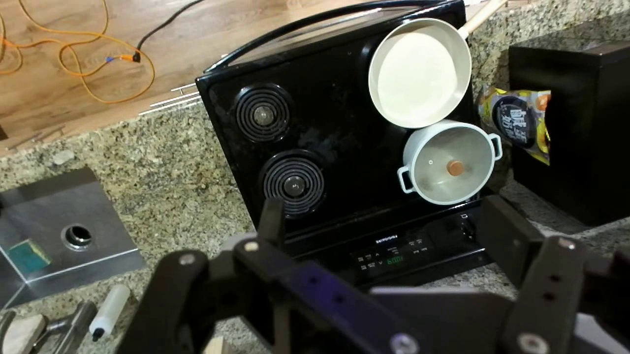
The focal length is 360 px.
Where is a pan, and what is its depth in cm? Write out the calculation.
Location: (418, 73)
Edges: (388, 34), (471, 71)
Apparent span = √((471 − 388)² + (71 − 34)²) = 91 px
True span ≈ 25.1 cm
Distance = focal length × true span ÷ apparent span = 360 × 25.1 ÷ 91 = 99.3 cm
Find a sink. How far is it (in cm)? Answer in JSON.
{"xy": [54, 217], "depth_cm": 119.3}
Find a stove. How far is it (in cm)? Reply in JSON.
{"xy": [339, 143], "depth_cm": 107.3}
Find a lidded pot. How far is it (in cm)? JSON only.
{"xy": [450, 167], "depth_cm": 101.2}
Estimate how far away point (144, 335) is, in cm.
8.0
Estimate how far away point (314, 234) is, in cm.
113.6
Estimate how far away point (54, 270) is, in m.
1.268
